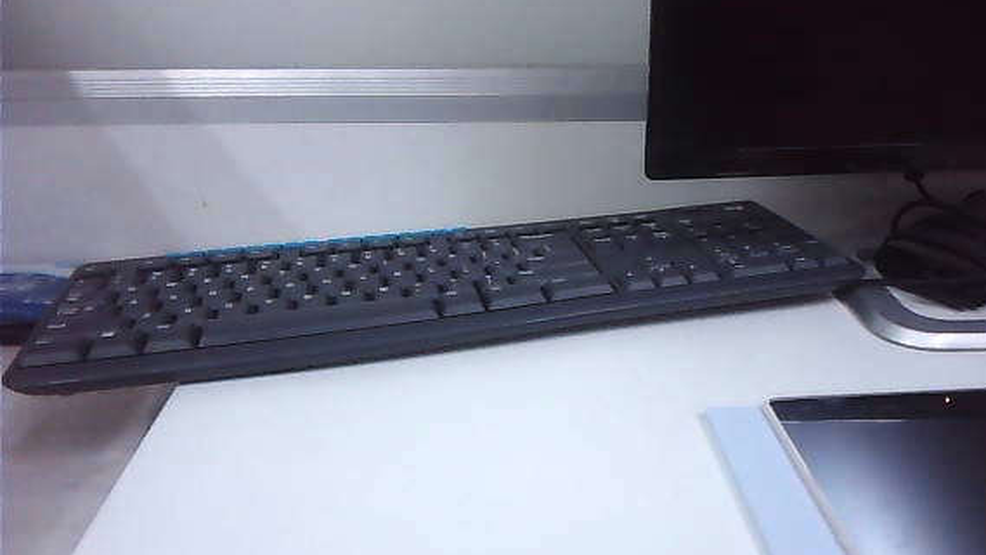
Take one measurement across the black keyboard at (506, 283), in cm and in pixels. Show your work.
True size ≈ 42.8 cm
Endpoints: (32, 333), (832, 250)
Size in the image = √((832 - 32)² + (333 - 250)²) = 804 px
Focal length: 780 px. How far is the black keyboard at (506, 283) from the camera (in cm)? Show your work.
Depth = focal length × true size / size in the image = 780 × 42.8 / 804 = 41.5 cm
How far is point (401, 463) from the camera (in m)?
0.322
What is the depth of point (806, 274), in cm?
44.5
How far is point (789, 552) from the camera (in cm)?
27.6
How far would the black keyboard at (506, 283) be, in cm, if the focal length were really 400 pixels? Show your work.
Depth = focal length × true size / size in the image = 400 × 42.8 / 804 = 21.3 cm
